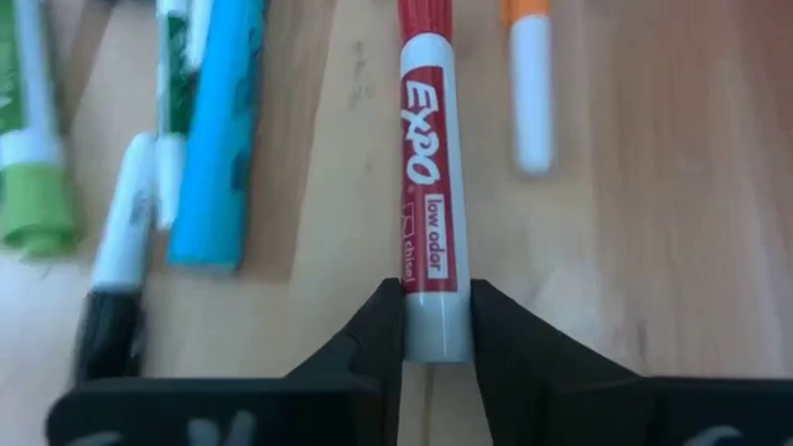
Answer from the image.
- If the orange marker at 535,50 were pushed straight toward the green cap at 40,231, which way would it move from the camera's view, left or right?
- Left.
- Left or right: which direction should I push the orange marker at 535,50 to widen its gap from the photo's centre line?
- Right.
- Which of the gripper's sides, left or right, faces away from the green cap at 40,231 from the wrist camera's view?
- Right.
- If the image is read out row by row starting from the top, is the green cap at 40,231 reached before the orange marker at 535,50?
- No.
